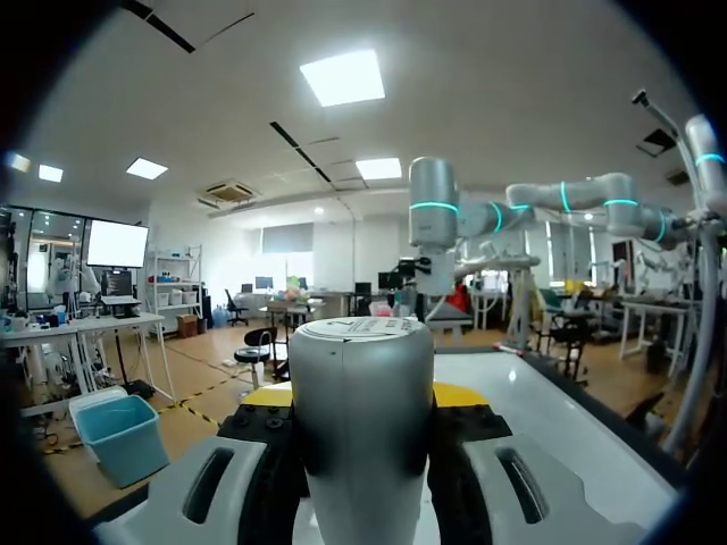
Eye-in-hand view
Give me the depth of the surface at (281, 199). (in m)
Looks like 4.236 meters.
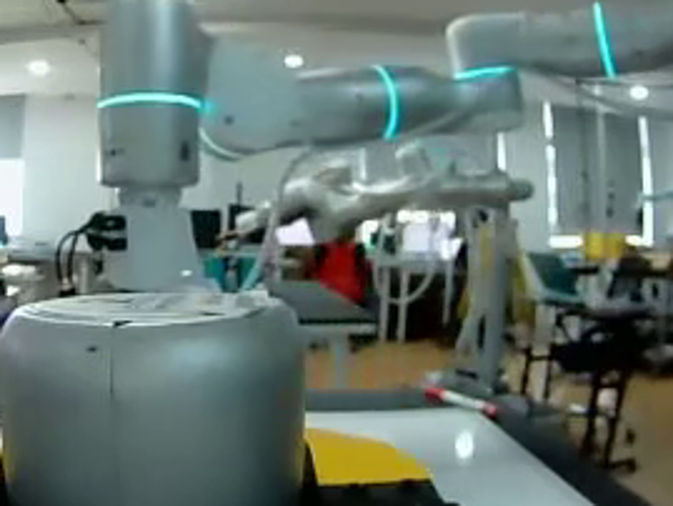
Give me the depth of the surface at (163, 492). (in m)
Looks like 0.067 meters.
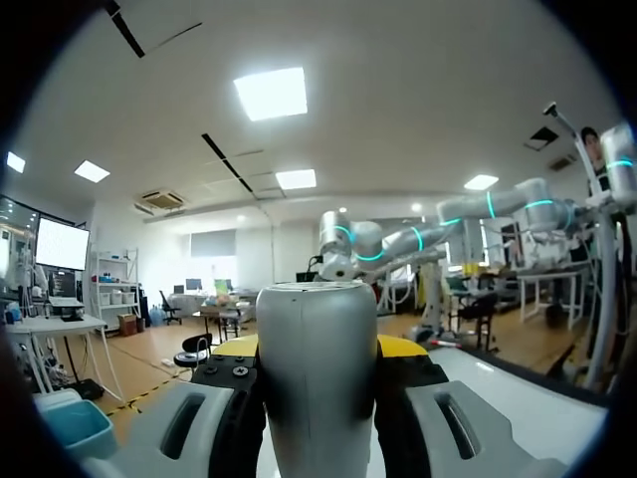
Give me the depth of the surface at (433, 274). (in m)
Looks like 2.164 meters.
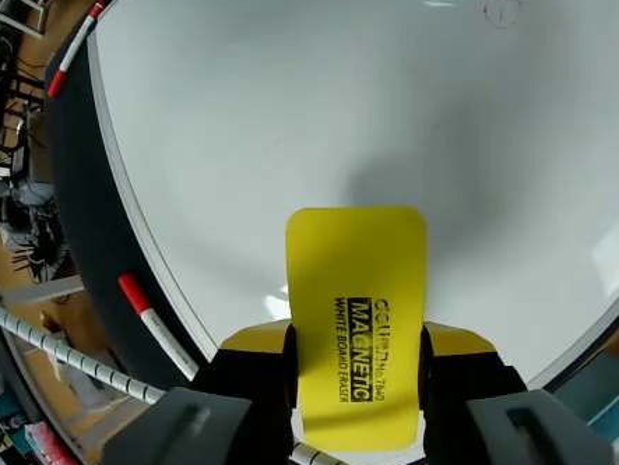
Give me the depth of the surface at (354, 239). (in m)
Looks like 0.089 meters.
